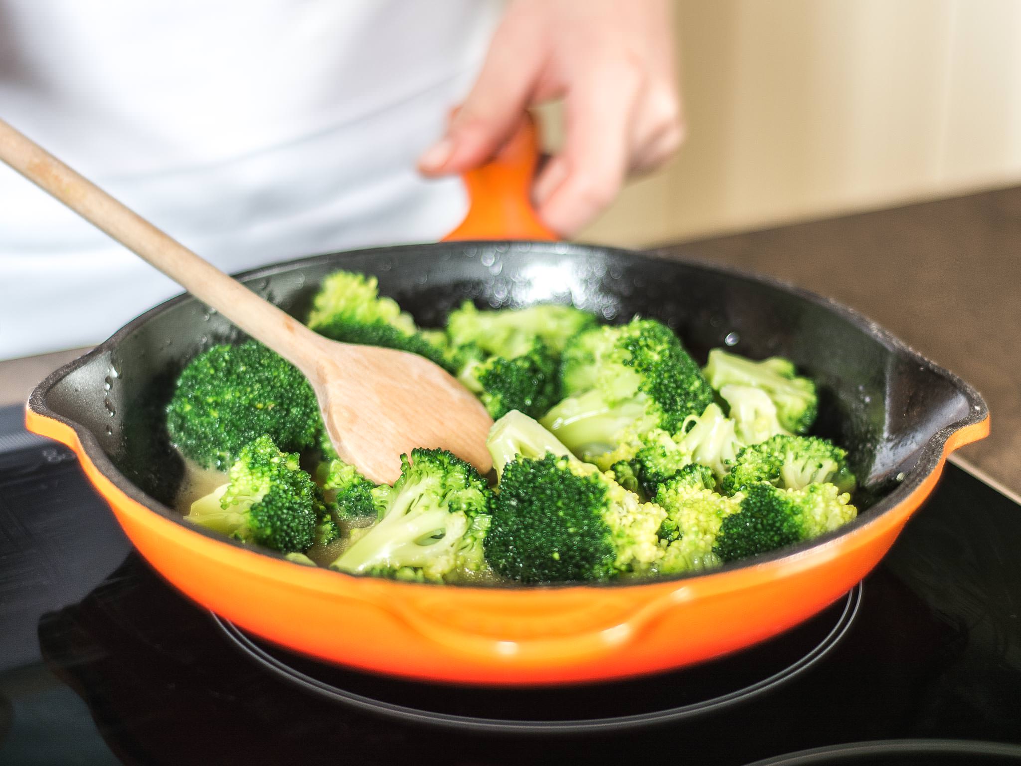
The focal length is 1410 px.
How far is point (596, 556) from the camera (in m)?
0.404
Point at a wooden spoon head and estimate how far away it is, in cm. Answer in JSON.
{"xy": [396, 409], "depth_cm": 47.7}
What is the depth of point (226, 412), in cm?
47.1
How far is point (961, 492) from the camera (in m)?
0.485
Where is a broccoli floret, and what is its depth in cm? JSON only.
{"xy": [568, 523], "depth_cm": 40.5}
